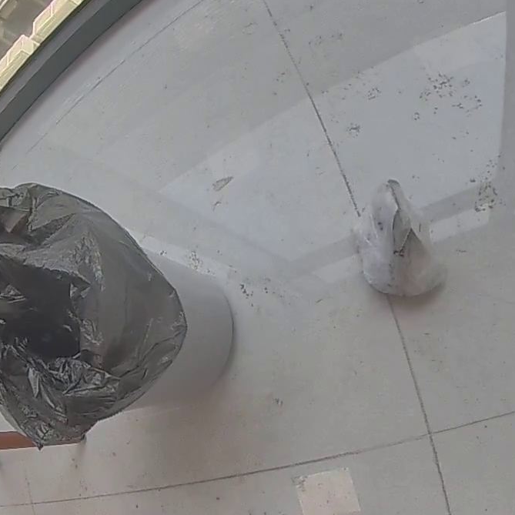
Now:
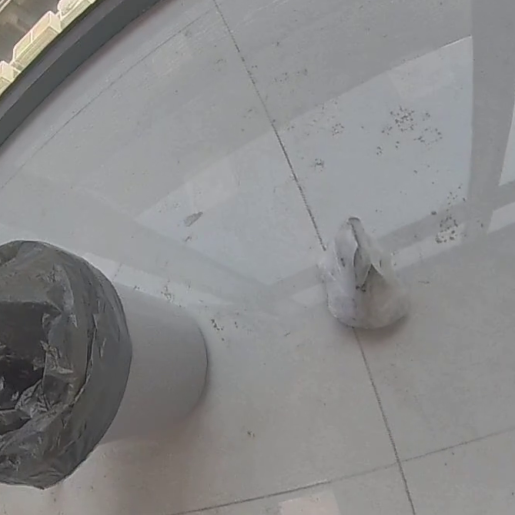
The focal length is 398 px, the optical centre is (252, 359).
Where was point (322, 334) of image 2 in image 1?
[355, 301]
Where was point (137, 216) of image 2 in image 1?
[165, 181]
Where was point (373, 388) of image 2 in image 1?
[406, 358]
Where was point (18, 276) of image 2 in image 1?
[44, 232]
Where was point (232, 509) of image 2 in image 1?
[257, 478]
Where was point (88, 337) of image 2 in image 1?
[119, 295]
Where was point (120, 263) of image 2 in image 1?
[147, 229]
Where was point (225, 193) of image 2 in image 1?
[256, 158]
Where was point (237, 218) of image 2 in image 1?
[269, 183]
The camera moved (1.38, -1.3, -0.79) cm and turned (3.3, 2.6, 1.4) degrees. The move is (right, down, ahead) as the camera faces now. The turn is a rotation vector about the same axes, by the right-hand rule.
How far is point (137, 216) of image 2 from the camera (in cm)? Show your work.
Match in image 1: (165, 181)
Lens distortion: too large to triangulate
Depth ≈ 61.4 cm
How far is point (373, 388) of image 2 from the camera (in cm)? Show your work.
Match in image 1: (406, 358)
Lens distortion: too large to triangulate
Depth ≈ 43.8 cm
